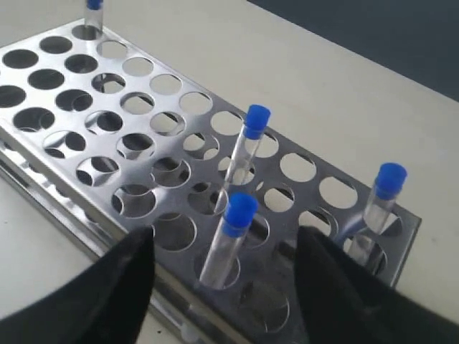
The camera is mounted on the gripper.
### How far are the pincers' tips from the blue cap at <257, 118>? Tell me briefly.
The straight-line distance between the gripper tips and the blue cap at <257, 118> is 80 mm.

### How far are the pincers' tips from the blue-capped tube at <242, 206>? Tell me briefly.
The straight-line distance between the gripper tips and the blue-capped tube at <242, 206> is 25 mm.

